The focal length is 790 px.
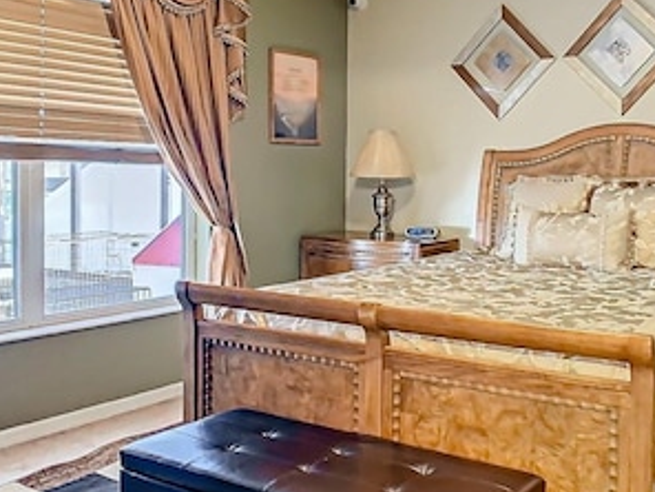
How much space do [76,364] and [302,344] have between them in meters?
1.73

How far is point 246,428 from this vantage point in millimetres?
2432

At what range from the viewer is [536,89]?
4495 millimetres

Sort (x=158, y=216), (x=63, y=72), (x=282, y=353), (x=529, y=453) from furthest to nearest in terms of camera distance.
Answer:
(x=158, y=216)
(x=63, y=72)
(x=282, y=353)
(x=529, y=453)

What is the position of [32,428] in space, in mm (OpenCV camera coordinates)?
(-1288, 795, 3760)

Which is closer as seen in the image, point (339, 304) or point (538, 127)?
point (339, 304)

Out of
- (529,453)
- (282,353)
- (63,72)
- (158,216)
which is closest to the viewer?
(529,453)

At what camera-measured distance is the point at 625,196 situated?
12.2 ft

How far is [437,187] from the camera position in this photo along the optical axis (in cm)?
498

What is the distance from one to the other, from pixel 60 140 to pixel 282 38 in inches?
61.8

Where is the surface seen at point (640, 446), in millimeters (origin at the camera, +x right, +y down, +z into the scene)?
(787, 502, 1957)

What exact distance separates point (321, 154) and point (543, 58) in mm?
1554

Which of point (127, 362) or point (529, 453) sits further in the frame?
point (127, 362)

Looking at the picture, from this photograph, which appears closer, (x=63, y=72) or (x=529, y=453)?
(x=529, y=453)

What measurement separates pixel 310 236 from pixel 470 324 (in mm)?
2840

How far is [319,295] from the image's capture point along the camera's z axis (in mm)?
2807

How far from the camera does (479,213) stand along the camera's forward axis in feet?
15.3

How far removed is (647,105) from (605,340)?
2.59 meters

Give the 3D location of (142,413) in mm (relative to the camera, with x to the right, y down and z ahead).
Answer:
(-894, 812, 4122)

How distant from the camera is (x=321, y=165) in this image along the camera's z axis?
517 centimetres

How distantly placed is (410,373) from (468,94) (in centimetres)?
281

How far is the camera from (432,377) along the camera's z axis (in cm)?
234

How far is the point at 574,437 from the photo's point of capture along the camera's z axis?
208cm
